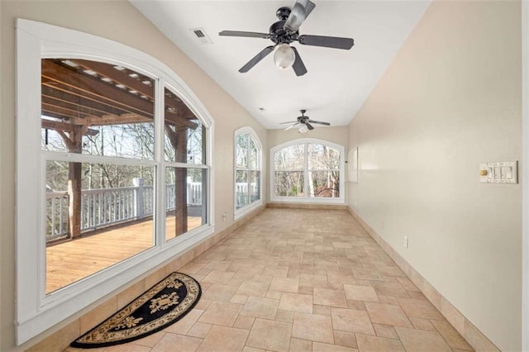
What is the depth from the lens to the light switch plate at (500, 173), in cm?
129.1
